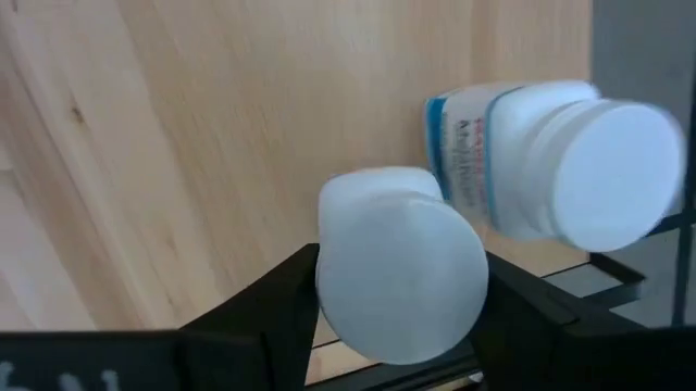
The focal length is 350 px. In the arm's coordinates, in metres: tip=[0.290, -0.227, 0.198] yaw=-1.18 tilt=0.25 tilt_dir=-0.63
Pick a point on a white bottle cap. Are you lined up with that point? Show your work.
White bottle cap: pixel (402, 266)
Where the gripper would land: (385, 258)
Gap right in the picture ~ -0.006 m, after correcting for the viewing angle (in raw pixels, the point is right of the landing spot)
Gap up in the picture ~ 0.012 m, after correcting for the viewing angle (in raw pixels, the point is below the landing spot)
Picture right, in the arm's axes = (cos(yaw), sin(yaw)) = (cos(-1.18), sin(-1.18)) = (0.381, -0.925)
Picture up, in the arm's axes = (-sin(yaw), cos(yaw)) = (0.925, 0.381)
Move = gap right * picture right + gap up * picture up = -0.006 * (0.381, -0.925) + 0.012 * (0.925, 0.381) = (0.009, 0.010) m
New position = tip + move = (0.290, -0.227) + (0.009, 0.010) = (0.299, -0.217) m
Length of the move = sqrt(0.009**2 + 0.010**2) = 0.013 m
Lined up (within 0.02 m)? 0.013 < 0.02, so yes
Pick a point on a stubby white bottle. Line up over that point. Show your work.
Stubby white bottle: pixel (557, 159)
Where the gripper would land: (385, 258)
Gap right in the picture ~ 0.036 m
Gap up in the picture ~ 0.033 m
Picture right, in the arm's axes = (cos(yaw), sin(yaw)) = (cos(-1.18), sin(-1.18)) = (0.381, -0.925)
Picture up, in the arm's axes = (-sin(yaw), cos(yaw)) = (0.925, 0.381)
Move = gap right * picture right + gap up * picture up = 0.036 * (0.381, -0.925) + 0.033 * (0.925, 0.381) = (0.044, -0.021) m
New position = tip + move = (0.290, -0.227) + (0.044, -0.021) = (0.334, -0.248) m
Length of the move = sqrt(0.044**2 + (-0.021)**2) = 0.049 m
Lined up before the move (within 0.02 m)? 0.049 >= 0.02, so no
